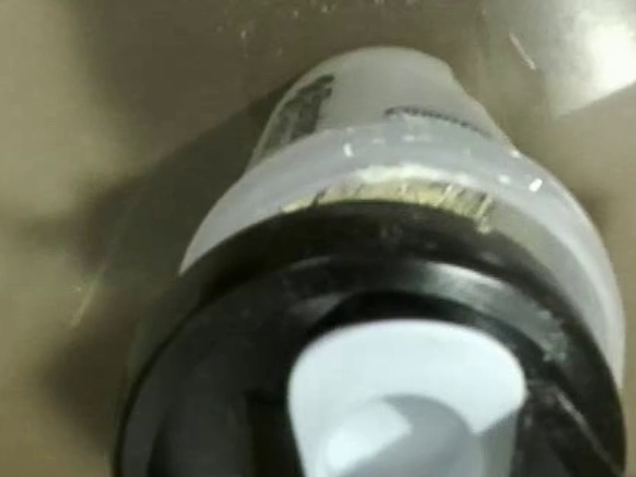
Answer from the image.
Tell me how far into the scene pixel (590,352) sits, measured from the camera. Roughly 17.7 cm from the viewpoint.
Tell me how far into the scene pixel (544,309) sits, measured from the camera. Roughly 17.3 cm from the viewpoint.
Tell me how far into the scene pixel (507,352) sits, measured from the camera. Roughly 16.5 cm from the viewpoint.
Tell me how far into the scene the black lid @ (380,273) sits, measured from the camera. Roughly 17.2 cm from the viewpoint.
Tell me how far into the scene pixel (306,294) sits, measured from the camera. Roughly 17.3 cm from the viewpoint.
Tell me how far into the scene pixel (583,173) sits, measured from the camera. Roughly 34.1 cm from the viewpoint.
